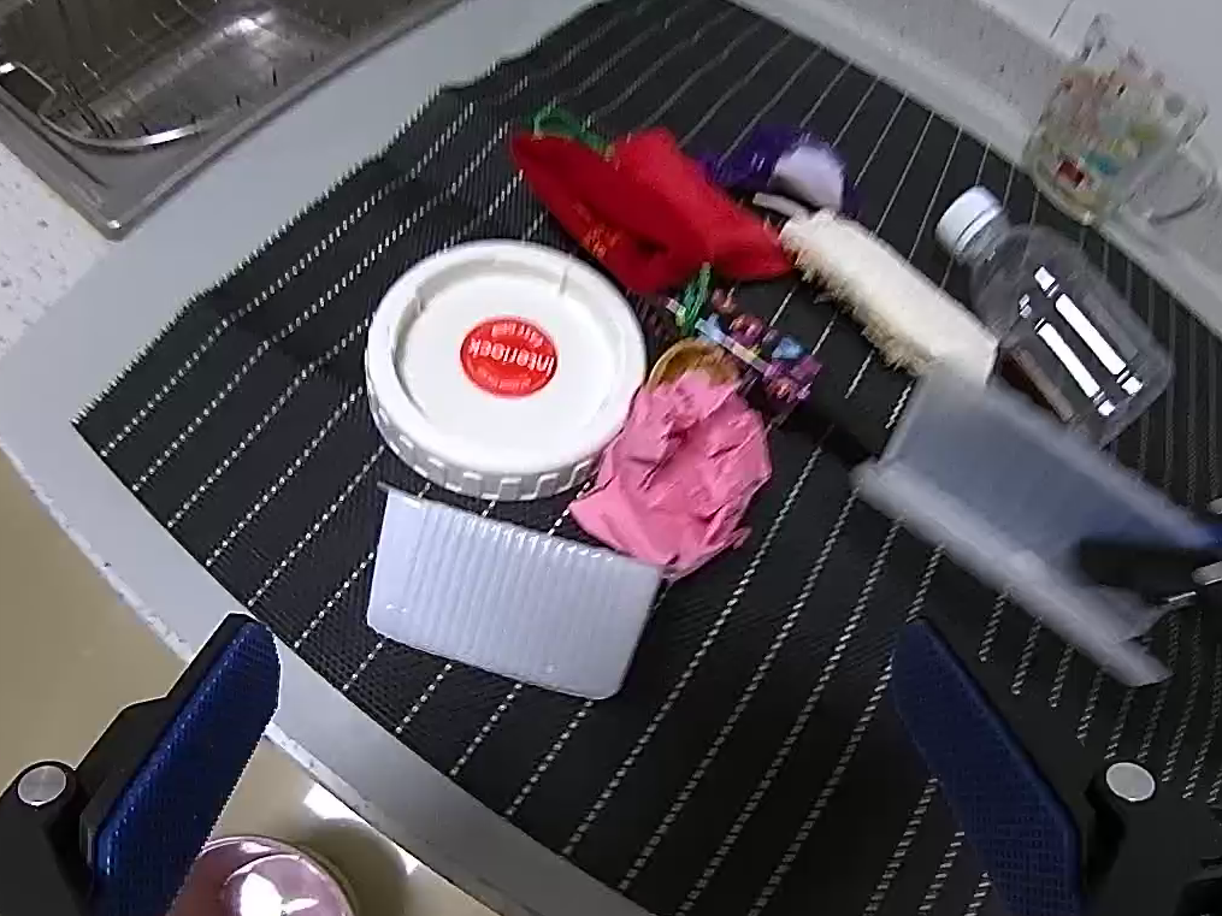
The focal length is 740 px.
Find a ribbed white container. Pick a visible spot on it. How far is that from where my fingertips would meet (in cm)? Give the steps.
Where the fingertips would meet: pixel (587, 611), depth ≈ 13.1 cm
Ribbed white container: pixel (511, 595), depth ≈ 18.1 cm
Forward = object depth - fingertip depth = 18.1 - 13.1 = 5.0 cm
Right of the fingertips ≈ -1.9 cm
Down from the fingertips ≈ 0.9 cm
Total distance = √(forward² + right² + down²) = √(5.0² + (-1.9)² + 0.9²) = 5.4 cm
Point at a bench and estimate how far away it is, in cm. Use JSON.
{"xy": [15, 376], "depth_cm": 23.1}
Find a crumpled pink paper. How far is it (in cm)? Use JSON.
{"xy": [683, 474], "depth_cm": 21.8}
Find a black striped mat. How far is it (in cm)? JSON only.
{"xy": [773, 761], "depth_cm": 21.1}
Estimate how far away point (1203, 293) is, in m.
0.381
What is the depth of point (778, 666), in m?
0.227
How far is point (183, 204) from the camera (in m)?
0.281
